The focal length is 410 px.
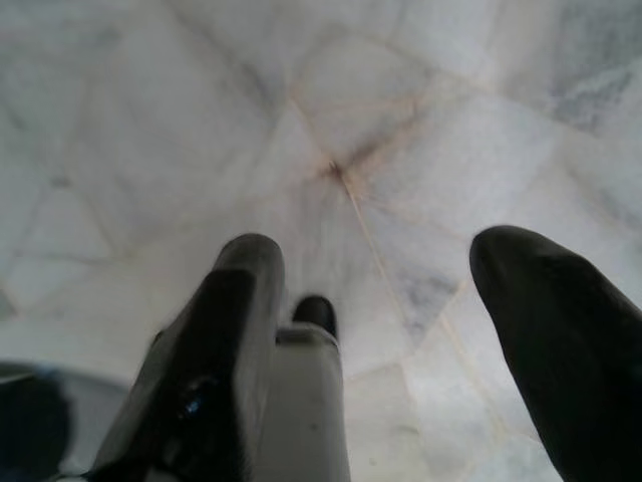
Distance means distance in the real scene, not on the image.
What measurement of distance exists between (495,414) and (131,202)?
0.669 m

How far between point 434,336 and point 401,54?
448 mm

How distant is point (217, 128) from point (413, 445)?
594 millimetres

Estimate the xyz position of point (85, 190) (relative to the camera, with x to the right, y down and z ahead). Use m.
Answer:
(-0.393, -0.081, 0.672)

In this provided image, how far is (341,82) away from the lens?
0.644m

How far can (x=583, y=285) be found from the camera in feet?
0.224

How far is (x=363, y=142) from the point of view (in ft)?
2.098

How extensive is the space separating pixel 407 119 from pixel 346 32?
0.173 m

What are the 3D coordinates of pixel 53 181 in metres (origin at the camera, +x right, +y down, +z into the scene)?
(-0.455, -0.098, 0.684)

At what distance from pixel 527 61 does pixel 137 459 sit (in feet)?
2.404

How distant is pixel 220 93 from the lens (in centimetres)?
65.7

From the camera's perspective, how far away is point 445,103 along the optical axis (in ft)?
2.072

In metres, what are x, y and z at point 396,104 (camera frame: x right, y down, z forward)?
(0.121, -0.211, 0.637)

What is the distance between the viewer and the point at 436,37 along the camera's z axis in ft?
2.082

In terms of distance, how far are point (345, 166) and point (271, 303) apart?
571mm

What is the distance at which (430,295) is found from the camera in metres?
0.627

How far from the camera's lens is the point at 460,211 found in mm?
627

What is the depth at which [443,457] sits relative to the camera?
62.4cm
